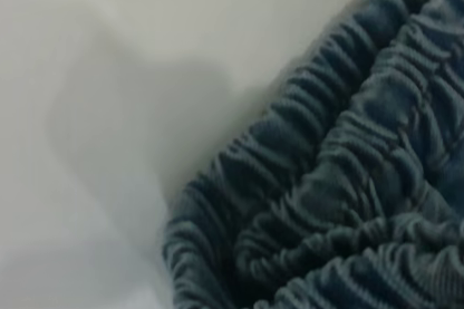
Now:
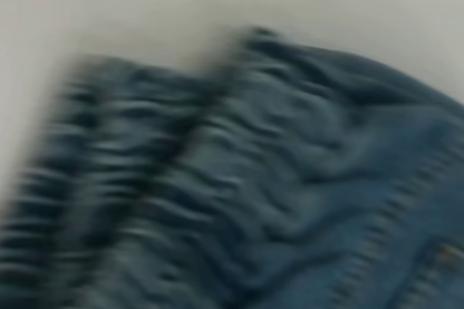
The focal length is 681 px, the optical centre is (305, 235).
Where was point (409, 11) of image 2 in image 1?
out of view
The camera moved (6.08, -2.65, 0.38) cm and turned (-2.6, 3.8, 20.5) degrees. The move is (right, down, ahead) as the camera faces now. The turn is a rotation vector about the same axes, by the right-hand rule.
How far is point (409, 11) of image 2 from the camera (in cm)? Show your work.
Match in image 1: out of view, so can't triangulate
Depth by eye: about 30.4 cm
